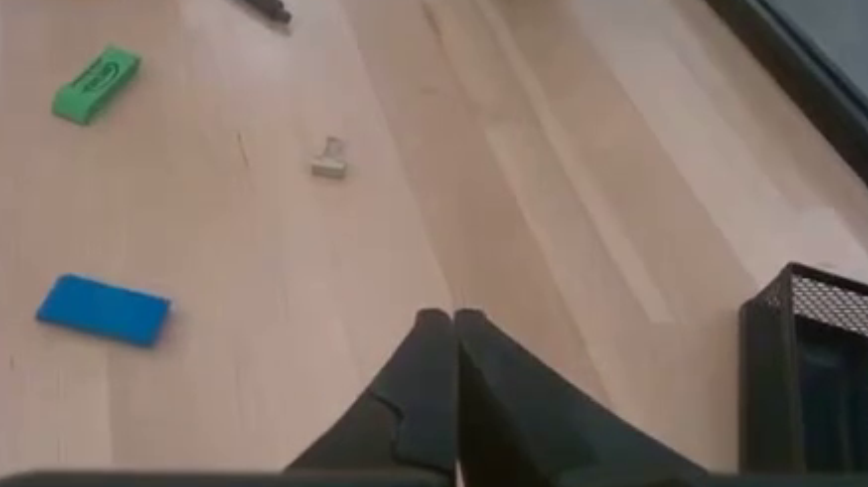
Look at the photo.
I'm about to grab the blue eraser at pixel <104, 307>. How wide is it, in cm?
around 2.1cm
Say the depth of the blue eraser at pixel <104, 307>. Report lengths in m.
around 0.253m
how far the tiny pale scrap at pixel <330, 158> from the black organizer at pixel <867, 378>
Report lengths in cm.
around 24.4cm
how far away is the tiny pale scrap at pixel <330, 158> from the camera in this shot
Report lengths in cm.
around 31.3cm
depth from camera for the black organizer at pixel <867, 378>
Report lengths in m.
around 0.251m
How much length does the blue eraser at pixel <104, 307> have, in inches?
around 2.0in
